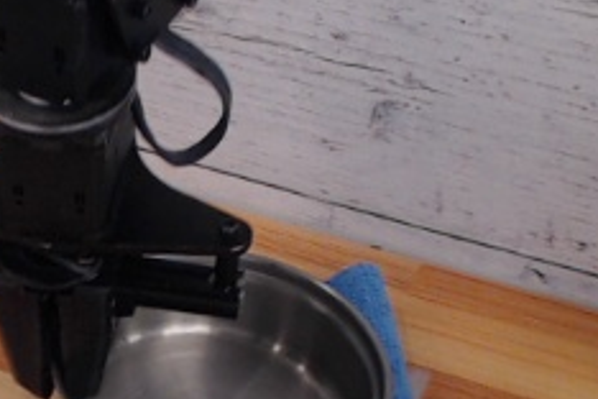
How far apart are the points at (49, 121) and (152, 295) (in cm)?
7.3
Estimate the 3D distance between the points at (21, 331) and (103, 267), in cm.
3.2
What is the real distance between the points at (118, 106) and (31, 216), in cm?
4.4
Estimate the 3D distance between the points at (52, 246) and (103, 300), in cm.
2.2
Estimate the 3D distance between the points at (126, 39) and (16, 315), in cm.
9.9
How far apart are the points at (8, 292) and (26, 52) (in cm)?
7.9
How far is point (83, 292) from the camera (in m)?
0.424
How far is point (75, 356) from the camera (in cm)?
44.3
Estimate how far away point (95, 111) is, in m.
0.375
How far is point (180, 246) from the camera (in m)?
0.410
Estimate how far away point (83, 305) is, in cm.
42.5
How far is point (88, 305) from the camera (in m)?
0.424
